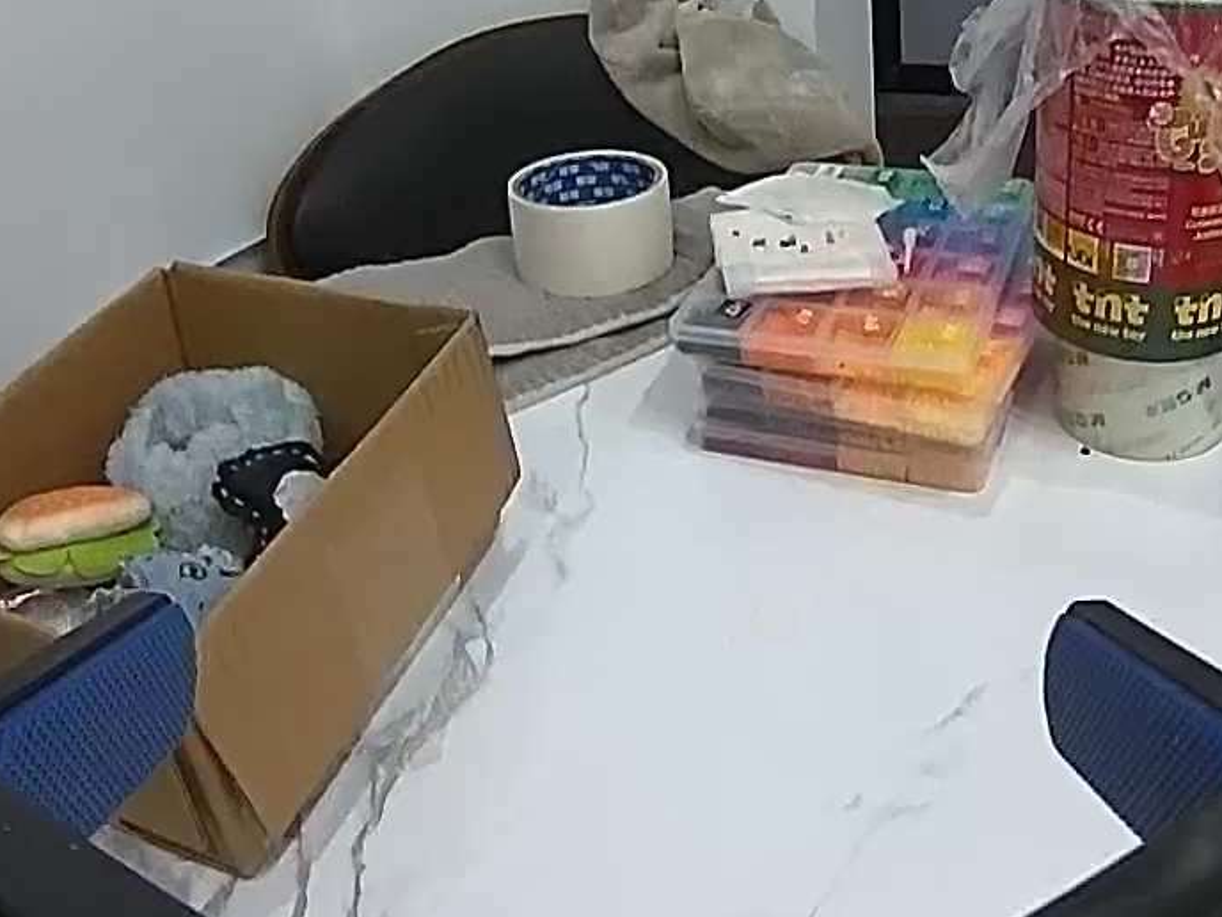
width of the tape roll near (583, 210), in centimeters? It's about 8.2 centimeters across.
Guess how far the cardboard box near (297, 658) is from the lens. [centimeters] About 37.8 centimeters.
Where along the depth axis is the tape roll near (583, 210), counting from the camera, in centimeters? The tape roll near (583, 210) sits about 66.7 centimeters away.
